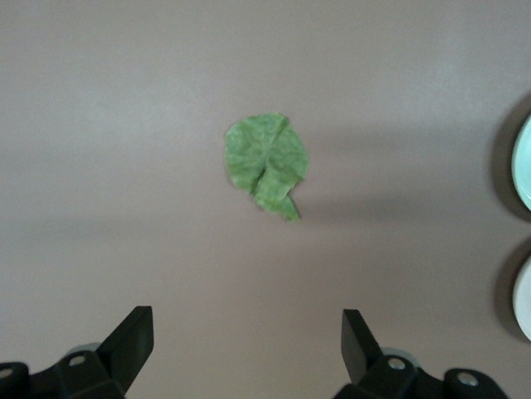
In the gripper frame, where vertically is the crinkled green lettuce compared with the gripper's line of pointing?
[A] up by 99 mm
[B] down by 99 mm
A
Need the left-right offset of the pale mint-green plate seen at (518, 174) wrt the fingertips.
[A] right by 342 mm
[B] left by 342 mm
A
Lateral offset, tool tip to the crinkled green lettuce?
Right by 8 mm
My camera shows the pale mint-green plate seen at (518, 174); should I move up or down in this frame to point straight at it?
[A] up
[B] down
A
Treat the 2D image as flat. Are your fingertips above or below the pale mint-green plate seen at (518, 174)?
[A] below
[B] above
A
